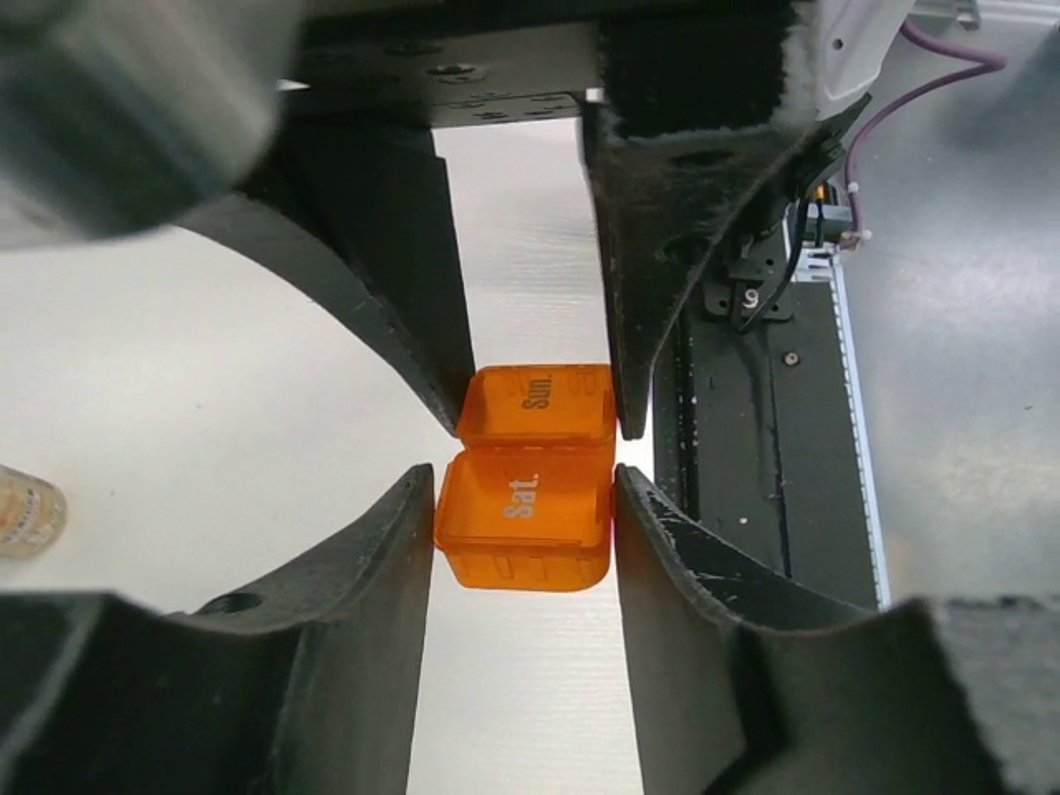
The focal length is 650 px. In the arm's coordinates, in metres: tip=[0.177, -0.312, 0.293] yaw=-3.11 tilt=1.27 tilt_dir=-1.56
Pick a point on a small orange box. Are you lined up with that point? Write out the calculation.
Small orange box: at (542, 404)
Where the gripper would land if lowered vertically: (526, 487)
Error right in the picture ≈ 0.004 m
Error up in the picture ≈ 0.023 m
Picture right, in the arm's axes = (cos(yaw), sin(yaw)) = (cos(-3.11), sin(-3.11)) = (-1.000, -0.032)
Picture up, in the arm's axes = (-sin(yaw), cos(yaw)) = (0.032, -1.000)
Move = error right × picture right + error up × picture up = 0.004 × (-1.000, -0.032) + 0.023 × (0.032, -1.000) = (-0.003, -0.023) m
Goal = tip + move = (0.177, -0.312) + (-0.003, -0.023) = (0.174, -0.335) m
Distance to move = √((-0.003)² + (-0.023)²) = 0.023 m
Lined up (within 0.02 m)? 0.023 ≥ 0.02, so no
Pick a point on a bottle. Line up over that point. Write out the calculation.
Bottle: at (30, 504)
Where the gripper would land if lowered vertically: (526, 487)
Error right in the picture ≈ -0.284 m
Error up in the picture ≈ 0.049 m, ignoring height (the point only appears below the landing spot because of the viewpoint)
Picture right, in the arm's axes = (cos(yaw), sin(yaw)) = (cos(-3.11), sin(-3.11)) = (-1.000, -0.032)
Picture up, in the arm's axes = (-sin(yaw), cos(yaw)) = (0.032, -1.000)
Move = error right × picture right + error up × picture up = -0.284 × (-1.000, -0.032) + 0.049 × (0.032, -1.000) = (0.286, -0.040) m
Goal = tip + move = (0.177, -0.312) + (0.286, -0.040) = (0.463, -0.352) m
Distance to move = √(0.286² + (-0.040)²) = 0.289 m
Lined up already (within 0.02 m)? 0.289 ≥ 0.02, so no
